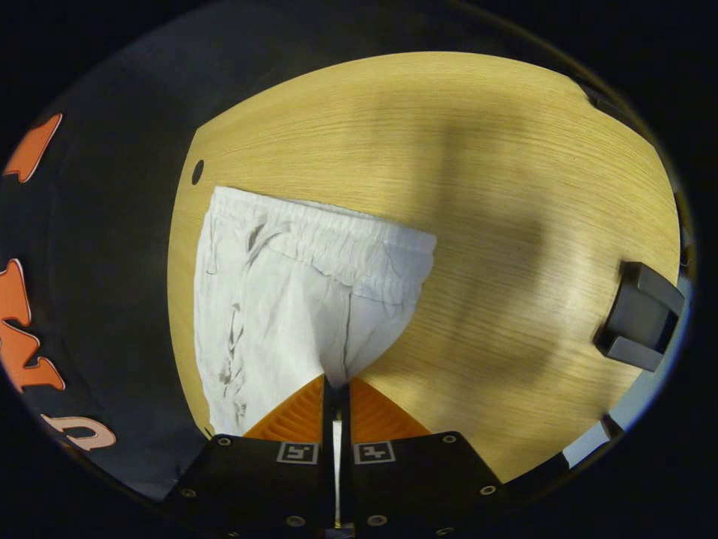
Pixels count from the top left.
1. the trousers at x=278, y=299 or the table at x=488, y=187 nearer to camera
The table
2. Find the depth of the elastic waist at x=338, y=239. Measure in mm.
169 mm
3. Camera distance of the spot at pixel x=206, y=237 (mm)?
282 mm
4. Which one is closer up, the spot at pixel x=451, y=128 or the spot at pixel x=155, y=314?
The spot at pixel x=451, y=128
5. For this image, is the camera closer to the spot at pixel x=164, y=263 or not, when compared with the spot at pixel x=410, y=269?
No
